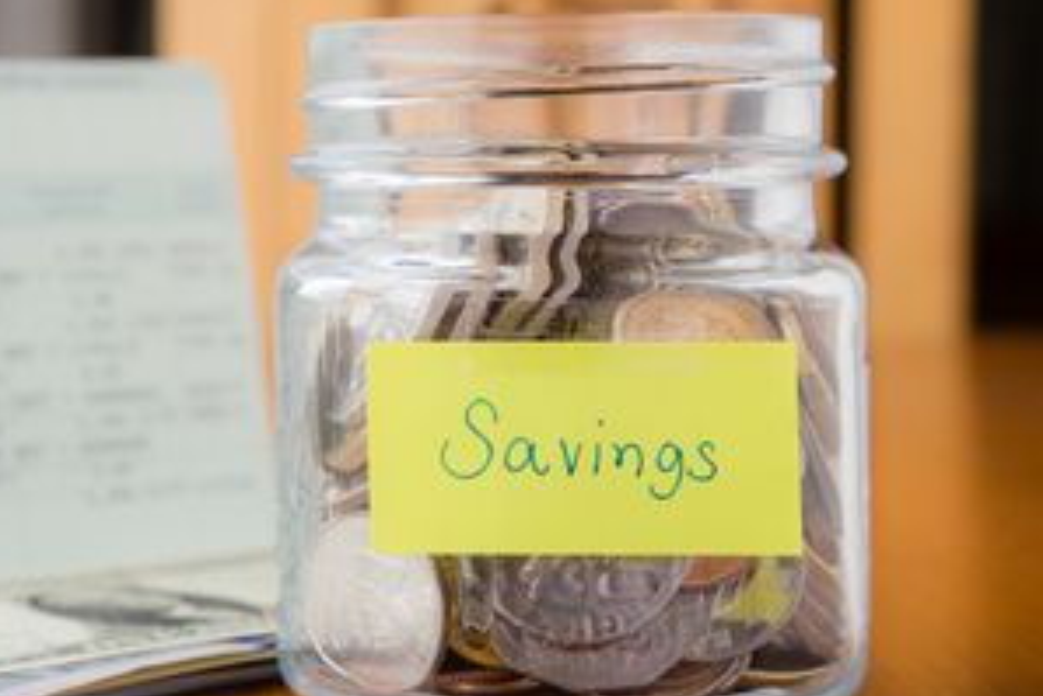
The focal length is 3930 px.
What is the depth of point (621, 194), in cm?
49.6
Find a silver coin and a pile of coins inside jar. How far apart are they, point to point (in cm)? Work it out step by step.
Silver coin: at (610, 655), depth ≈ 47.9 cm
Pile of coins inside jar: at (579, 596), depth ≈ 48.1 cm
Gap across the image ≈ 0.8 cm
Depth gap = 48.1 − 47.9 = 0.2 cm
Straight-line distance = √(gap across the image² + depth gap²) = √(0.8² + 0.2²) = 0.8 cm
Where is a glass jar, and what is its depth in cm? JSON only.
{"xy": [572, 386], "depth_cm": 48.9}
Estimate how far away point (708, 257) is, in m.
0.499
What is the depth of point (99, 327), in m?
0.640
